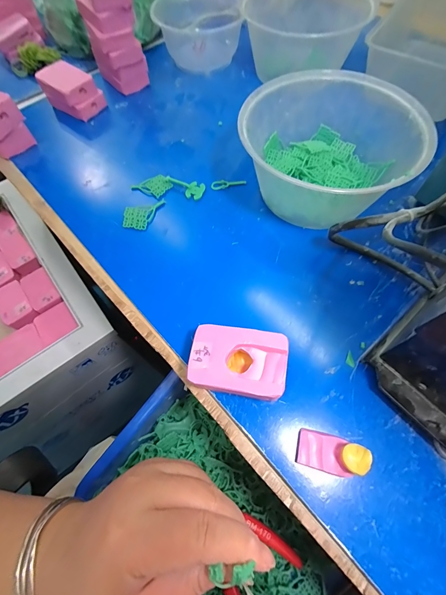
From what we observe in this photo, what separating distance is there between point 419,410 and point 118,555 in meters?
0.206

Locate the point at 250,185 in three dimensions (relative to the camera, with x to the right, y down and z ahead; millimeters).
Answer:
(31, -128, 328)

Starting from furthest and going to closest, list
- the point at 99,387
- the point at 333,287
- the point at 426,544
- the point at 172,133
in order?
the point at 99,387, the point at 172,133, the point at 333,287, the point at 426,544

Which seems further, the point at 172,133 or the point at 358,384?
the point at 172,133

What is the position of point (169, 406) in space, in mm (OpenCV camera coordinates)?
(-63, 127, 335)

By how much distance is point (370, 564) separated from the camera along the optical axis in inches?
7.13

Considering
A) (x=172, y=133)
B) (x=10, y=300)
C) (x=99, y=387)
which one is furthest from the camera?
(x=99, y=387)

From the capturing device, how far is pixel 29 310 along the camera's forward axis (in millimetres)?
456

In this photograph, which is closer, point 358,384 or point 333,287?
point 358,384

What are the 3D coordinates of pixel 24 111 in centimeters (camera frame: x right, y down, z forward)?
(-28.3, -26.5, 40.7)

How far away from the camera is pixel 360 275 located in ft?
0.899

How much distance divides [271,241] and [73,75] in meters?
0.338

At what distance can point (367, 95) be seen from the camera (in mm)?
291

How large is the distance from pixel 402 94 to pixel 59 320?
1.670ft

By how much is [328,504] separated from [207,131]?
0.407 m

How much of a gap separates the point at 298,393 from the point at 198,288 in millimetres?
128

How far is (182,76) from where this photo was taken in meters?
0.432

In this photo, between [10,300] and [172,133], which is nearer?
[172,133]

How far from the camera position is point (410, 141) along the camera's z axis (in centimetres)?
26.6

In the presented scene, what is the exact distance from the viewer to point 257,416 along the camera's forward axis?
0.727ft

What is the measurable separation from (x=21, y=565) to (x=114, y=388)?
1.453ft

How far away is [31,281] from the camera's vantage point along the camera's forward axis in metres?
0.478

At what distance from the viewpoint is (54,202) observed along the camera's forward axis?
1.070ft
